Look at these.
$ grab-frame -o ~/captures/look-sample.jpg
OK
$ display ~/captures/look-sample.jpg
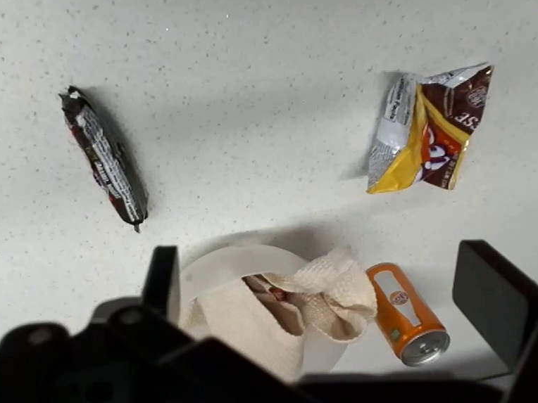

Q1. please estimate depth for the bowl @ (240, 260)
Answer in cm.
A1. 44.9

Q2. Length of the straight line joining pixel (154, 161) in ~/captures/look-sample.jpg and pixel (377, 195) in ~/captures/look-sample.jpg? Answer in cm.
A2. 23.3

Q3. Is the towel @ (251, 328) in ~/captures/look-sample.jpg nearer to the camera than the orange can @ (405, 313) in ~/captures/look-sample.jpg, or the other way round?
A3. towel

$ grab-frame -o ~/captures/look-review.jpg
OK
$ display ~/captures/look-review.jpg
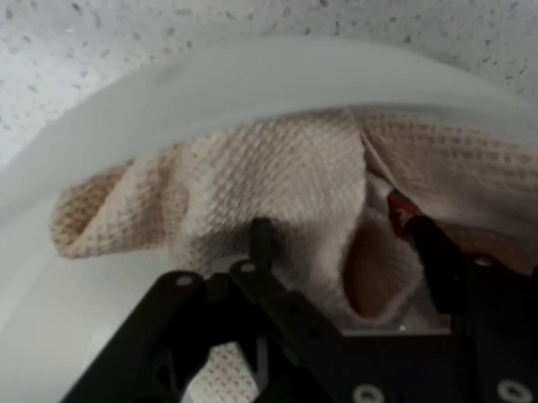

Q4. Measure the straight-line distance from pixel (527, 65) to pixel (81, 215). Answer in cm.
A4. 19.6

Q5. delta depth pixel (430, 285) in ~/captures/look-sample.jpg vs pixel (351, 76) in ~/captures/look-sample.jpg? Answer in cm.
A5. 19.7

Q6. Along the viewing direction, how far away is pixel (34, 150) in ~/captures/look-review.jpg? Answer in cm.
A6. 15.4

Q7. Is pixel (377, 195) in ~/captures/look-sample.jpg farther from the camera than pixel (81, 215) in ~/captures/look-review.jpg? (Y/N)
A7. Y

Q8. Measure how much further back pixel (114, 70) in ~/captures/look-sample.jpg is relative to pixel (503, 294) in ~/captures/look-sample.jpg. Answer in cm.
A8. 25.0

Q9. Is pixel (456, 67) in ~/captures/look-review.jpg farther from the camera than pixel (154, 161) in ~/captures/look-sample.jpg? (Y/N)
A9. N

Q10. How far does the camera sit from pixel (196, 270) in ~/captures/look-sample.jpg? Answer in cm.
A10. 45.4

